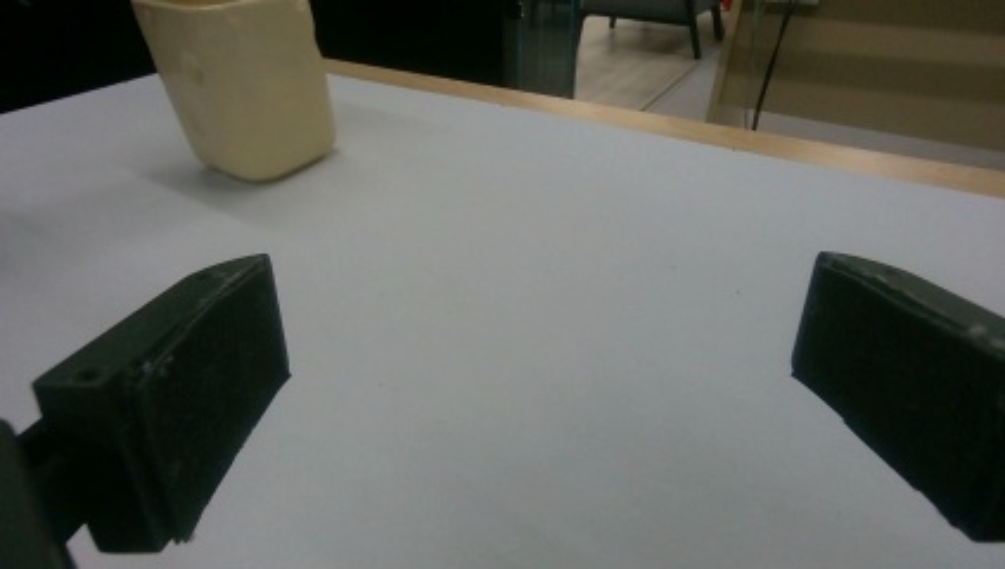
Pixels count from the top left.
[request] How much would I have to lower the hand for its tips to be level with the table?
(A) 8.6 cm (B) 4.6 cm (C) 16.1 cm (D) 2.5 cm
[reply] A
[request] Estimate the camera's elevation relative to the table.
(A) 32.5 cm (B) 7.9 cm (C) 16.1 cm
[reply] C
